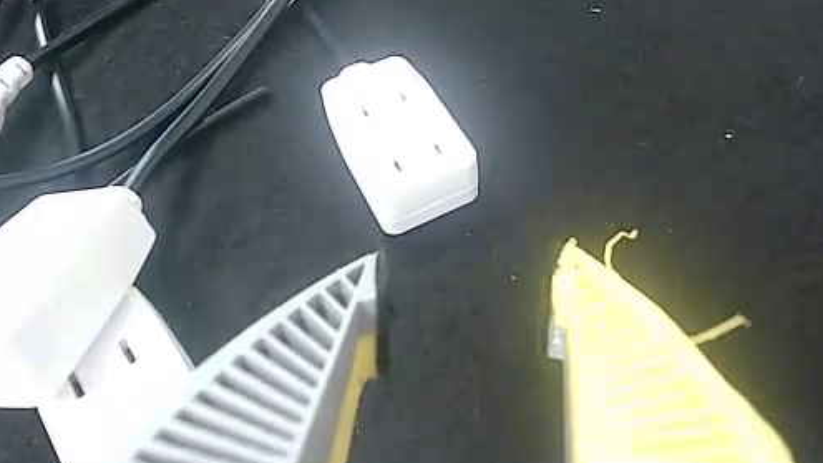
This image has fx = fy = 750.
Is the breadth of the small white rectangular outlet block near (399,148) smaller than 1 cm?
no
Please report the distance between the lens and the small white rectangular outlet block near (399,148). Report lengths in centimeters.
Maybe 20.3 cm.
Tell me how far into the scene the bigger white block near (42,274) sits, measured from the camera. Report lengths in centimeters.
Approximately 16.1 cm.
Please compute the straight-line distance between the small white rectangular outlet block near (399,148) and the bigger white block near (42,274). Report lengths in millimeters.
My estimate is 88 mm.
